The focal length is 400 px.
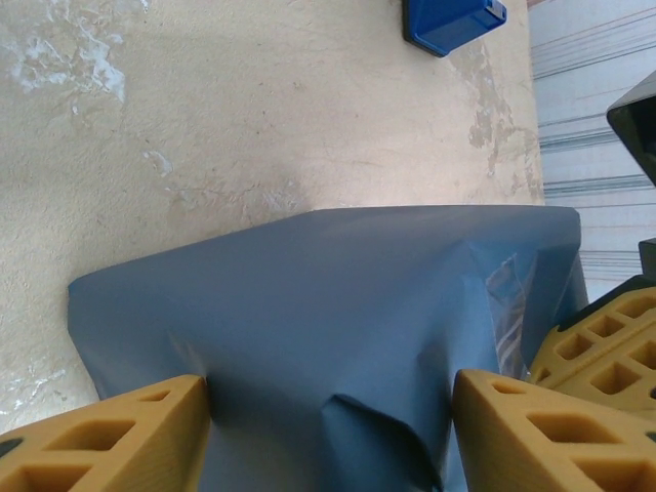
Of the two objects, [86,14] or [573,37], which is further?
[573,37]

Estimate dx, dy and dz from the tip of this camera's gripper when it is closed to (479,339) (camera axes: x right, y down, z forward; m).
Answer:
(0.039, -0.010, 0.008)

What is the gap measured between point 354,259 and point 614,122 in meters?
0.100

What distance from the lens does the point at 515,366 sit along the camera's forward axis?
0.397 feet

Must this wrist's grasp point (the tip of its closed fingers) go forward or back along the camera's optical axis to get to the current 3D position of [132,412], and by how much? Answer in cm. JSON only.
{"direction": "back", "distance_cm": 2.1}

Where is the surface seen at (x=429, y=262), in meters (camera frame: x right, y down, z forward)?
(0.028, 0.005, 0.106)

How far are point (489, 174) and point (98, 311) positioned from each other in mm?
429

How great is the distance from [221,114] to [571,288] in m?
0.186

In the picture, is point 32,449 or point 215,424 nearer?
point 32,449

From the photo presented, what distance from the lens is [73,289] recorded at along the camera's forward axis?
165 mm

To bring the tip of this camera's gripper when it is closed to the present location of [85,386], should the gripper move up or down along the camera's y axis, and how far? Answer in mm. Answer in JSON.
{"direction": "down", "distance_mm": 29}

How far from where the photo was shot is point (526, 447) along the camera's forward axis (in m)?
0.060

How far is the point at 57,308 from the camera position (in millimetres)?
166

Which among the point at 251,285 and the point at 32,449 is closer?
the point at 32,449

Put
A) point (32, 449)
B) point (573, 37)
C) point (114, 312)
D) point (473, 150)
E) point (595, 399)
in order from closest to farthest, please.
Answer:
point (32, 449) < point (595, 399) < point (114, 312) < point (473, 150) < point (573, 37)

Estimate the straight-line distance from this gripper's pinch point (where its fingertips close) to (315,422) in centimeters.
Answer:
2.7

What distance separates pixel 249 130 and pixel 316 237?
9.9 centimetres

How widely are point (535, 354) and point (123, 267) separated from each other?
16.5 cm

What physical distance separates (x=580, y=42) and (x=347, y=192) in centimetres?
51.6

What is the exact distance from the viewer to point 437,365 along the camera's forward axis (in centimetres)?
8.6

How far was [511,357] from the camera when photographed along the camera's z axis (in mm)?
119

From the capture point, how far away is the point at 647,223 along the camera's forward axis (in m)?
0.578

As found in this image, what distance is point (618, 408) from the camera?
0.330 feet

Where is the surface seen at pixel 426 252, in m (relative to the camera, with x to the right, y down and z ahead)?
(0.029, 0.003, 0.114)

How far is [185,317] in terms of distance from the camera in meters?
0.105

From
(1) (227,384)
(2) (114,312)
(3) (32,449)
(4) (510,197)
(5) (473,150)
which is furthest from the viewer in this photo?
(4) (510,197)

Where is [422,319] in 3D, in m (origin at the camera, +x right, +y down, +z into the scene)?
(0.021, 0.016, 0.087)
